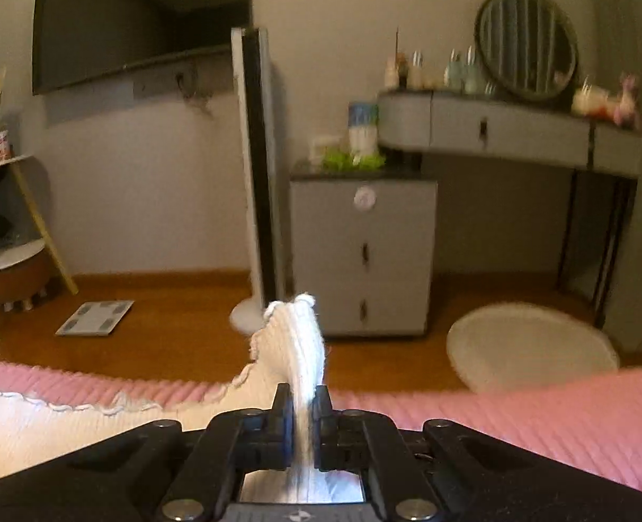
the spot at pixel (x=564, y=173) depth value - 133.1 cm
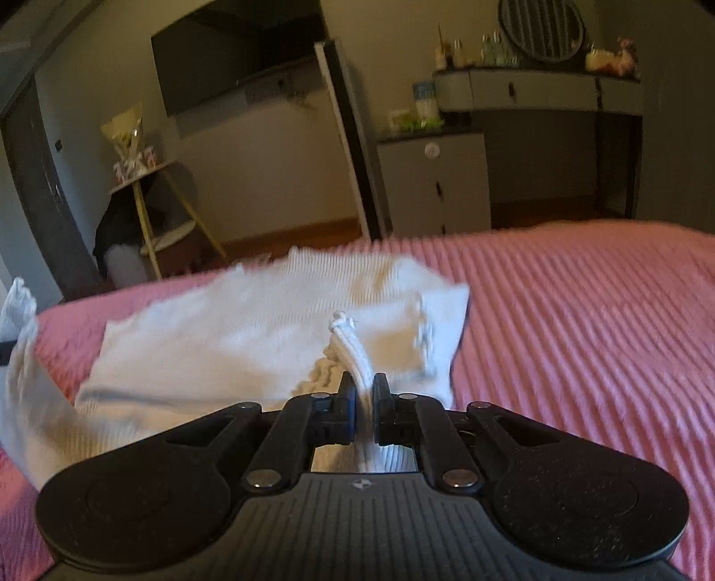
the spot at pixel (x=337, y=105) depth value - 116.0 cm
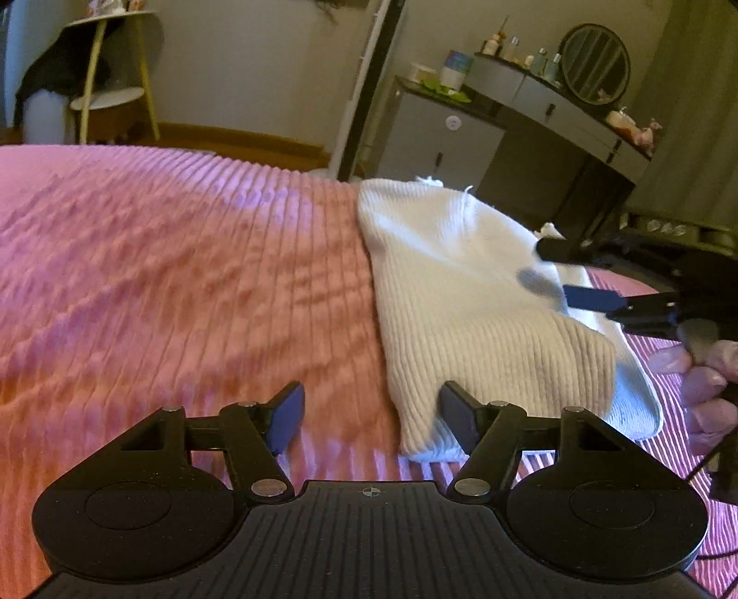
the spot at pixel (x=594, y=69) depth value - 104.6 cm
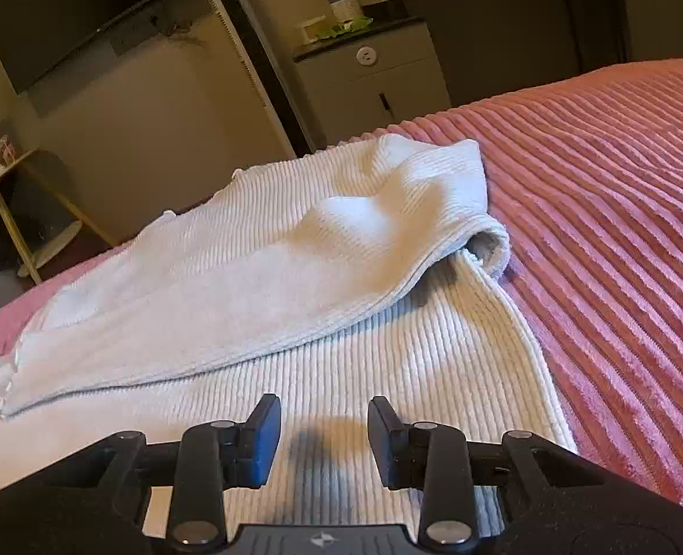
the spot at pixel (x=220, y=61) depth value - 147.7 cm
